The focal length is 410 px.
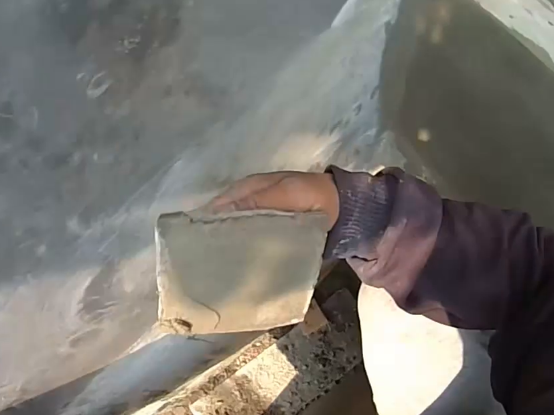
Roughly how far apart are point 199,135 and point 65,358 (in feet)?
1.139

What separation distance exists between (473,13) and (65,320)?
577 millimetres

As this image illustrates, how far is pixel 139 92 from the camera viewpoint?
0.237 meters

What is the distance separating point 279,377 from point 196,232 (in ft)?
5.802

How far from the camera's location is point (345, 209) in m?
0.286

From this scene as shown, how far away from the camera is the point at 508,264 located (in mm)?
270

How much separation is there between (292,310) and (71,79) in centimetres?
20.0

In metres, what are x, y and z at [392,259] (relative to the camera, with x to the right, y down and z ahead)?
(0.087, 0.038, 0.296)

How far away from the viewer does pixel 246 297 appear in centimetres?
25.1

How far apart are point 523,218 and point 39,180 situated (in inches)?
13.79

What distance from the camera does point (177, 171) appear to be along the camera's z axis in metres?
0.341

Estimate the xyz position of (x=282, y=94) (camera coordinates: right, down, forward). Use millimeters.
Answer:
(7, -109, 384)

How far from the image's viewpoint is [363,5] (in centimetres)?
35.7

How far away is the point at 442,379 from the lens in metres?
0.343

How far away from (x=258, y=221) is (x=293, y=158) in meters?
0.299

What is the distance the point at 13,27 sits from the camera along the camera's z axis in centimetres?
13.9

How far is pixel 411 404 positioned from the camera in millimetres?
376

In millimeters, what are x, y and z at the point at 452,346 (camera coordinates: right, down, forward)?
(171, 128, 346)
